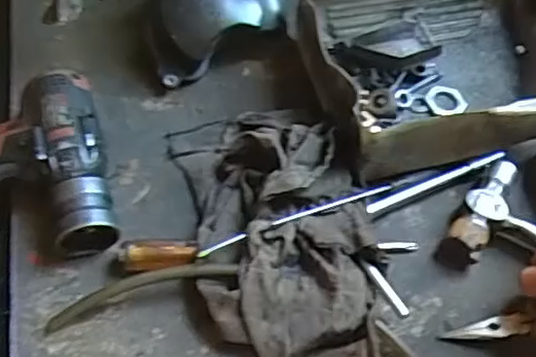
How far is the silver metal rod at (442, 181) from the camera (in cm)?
60.1
